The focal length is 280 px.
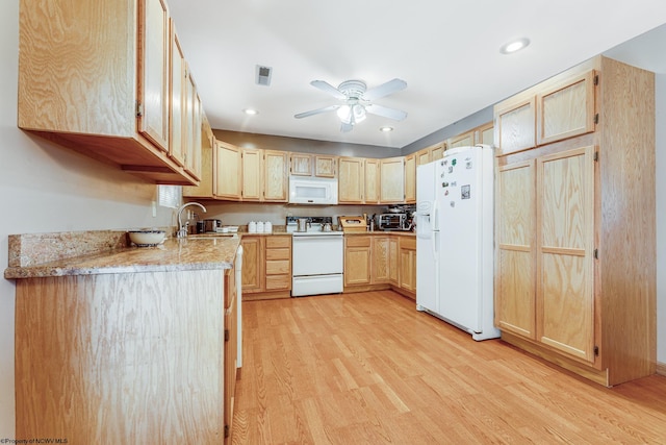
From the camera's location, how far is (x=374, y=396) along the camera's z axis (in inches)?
67.0

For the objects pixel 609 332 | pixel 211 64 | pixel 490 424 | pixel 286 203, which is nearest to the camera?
pixel 490 424

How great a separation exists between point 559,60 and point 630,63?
447mm

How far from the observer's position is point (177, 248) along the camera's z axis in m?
1.64

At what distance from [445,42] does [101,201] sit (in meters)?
2.52

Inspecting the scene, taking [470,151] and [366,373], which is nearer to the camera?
[366,373]

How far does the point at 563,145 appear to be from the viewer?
79.0 inches

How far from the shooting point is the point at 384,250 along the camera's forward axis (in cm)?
427

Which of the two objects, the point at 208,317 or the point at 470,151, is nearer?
the point at 208,317

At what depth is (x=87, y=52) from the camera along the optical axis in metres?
1.01

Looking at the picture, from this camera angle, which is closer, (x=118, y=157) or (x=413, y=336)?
(x=118, y=157)

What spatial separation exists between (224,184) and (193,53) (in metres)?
1.79

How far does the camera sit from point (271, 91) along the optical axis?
292 cm

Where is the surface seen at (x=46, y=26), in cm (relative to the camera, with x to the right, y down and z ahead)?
(-101, -69, 99)

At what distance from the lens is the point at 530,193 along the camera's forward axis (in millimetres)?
2229

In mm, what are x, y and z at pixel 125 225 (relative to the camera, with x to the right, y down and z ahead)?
(-1328, 20, 1803)

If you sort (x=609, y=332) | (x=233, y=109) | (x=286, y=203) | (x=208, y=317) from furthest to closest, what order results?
(x=286, y=203) → (x=233, y=109) → (x=609, y=332) → (x=208, y=317)

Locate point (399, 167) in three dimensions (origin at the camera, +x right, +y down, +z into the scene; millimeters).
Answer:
(1069, -892, 4559)

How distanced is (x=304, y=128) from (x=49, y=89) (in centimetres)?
330

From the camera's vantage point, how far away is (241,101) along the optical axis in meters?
3.20

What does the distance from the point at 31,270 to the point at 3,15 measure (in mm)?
838

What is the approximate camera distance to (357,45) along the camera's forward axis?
217cm

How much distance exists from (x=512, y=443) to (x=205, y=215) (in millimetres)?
4122
